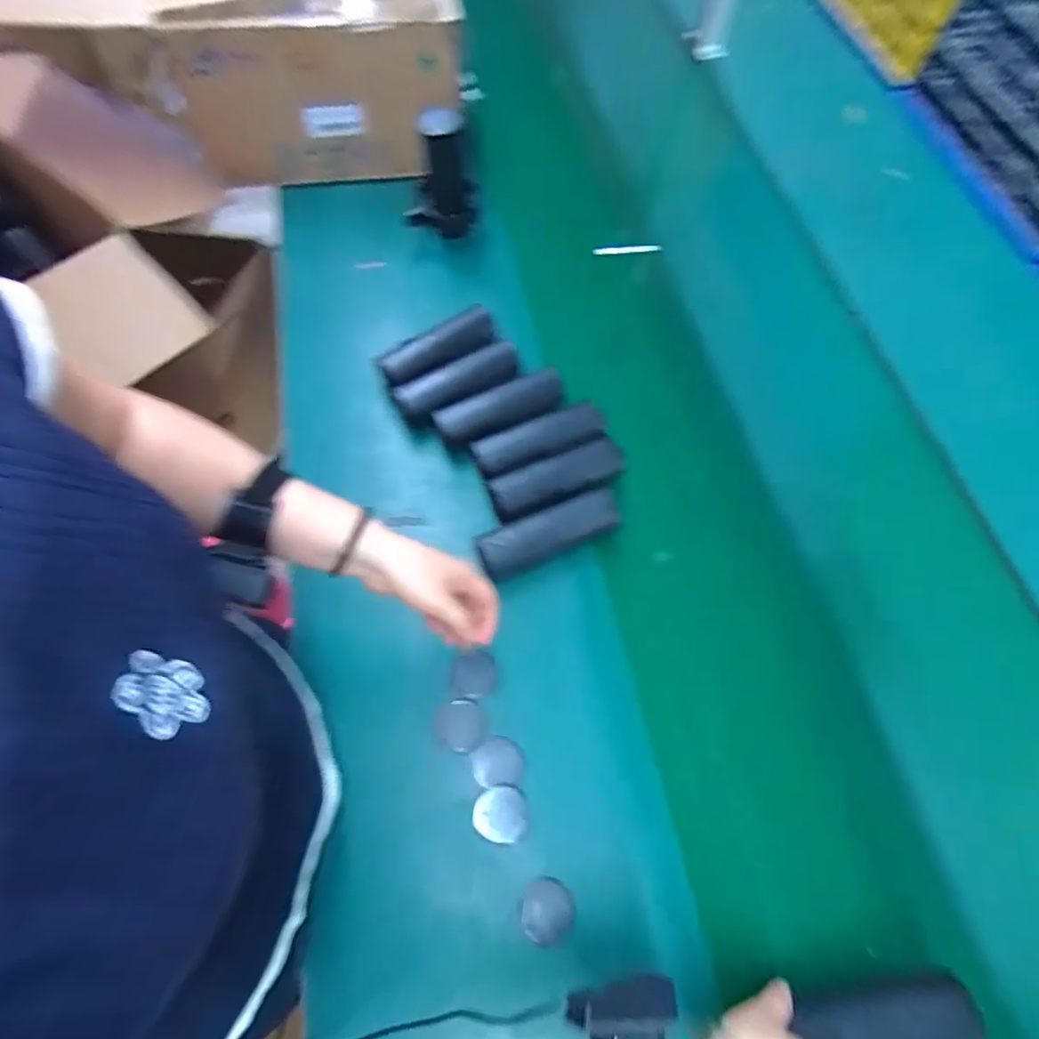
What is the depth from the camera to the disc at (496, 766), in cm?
56.3
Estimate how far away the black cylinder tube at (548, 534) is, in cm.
64.6
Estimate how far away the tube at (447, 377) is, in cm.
72.0
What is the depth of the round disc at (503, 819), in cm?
54.2
